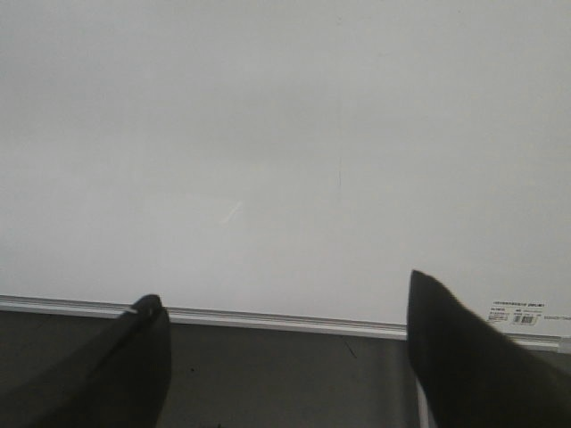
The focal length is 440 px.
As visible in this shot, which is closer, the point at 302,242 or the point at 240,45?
the point at 240,45

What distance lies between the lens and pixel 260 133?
0.330 m

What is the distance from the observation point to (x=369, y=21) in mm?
291

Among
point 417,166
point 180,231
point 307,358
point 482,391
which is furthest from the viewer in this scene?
point 307,358

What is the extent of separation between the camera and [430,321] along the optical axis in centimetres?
10.0

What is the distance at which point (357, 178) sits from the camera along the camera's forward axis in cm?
34.6

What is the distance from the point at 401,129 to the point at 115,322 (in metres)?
0.273

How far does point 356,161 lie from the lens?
0.339 meters

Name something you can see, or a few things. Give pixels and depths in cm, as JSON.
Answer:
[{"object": "board", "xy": [267, 106], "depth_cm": 32.0}, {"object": "small printed label", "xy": [518, 312], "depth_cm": 40.4}, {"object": "silver strip", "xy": [267, 317], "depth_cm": 41.9}, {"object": "faint thin near-vertical hairline", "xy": [340, 176], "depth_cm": 34.5}]

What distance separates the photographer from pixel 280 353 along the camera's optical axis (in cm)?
106.0

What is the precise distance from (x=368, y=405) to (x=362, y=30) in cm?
92.2

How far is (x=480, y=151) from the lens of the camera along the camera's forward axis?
0.331m

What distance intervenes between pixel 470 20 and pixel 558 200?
16.2cm

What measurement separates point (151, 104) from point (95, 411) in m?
0.278

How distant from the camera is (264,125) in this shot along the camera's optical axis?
1.074 feet

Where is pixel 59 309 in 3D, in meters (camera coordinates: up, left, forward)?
(-0.101, 0.212, 0.421)

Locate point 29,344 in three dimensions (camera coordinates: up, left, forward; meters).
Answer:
(-0.335, 0.601, 1.053)

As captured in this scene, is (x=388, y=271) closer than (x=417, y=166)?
No
